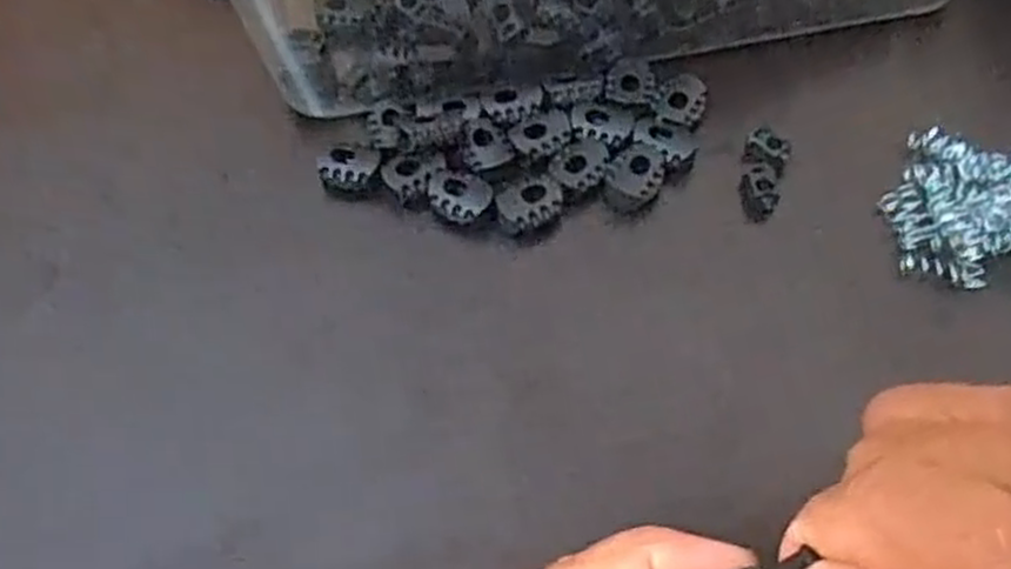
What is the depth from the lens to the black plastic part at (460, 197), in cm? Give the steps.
Edges: (427, 196), (493, 196)
Physical size across the view: about 2.1 cm
Apparent size = 493 - 427 = 66 px
Focal length: about 920 px
Distance from the camera = focal length * physical size / apparent size = 920 * 2.1 / 66 = 29.3 cm
